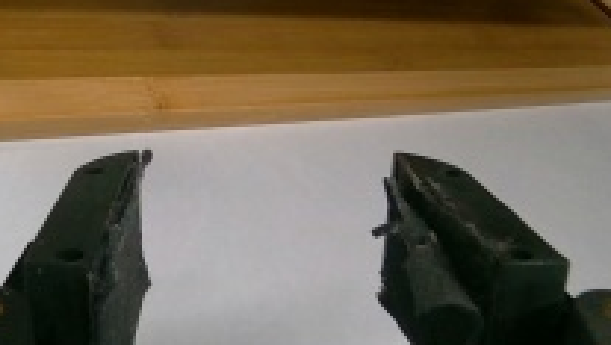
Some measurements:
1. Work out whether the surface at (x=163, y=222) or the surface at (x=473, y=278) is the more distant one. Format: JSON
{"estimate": "surface at (x=163, y=222)"}
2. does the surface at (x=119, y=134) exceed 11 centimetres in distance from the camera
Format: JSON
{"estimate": true}
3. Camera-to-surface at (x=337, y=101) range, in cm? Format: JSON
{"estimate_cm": 27.4}
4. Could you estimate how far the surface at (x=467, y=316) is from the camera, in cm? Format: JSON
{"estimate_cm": 8.1}
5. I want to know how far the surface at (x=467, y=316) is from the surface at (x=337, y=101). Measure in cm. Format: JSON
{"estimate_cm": 19.9}
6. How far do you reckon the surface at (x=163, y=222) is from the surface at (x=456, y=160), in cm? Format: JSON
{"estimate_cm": 14.4}
